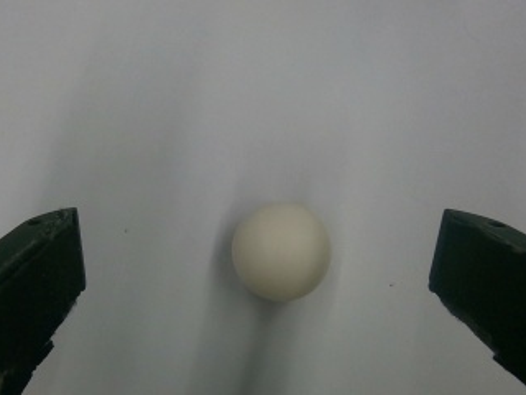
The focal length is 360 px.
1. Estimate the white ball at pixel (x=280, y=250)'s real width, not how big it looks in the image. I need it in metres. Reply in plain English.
The width of the white ball at pixel (x=280, y=250) is 0.040 meters.
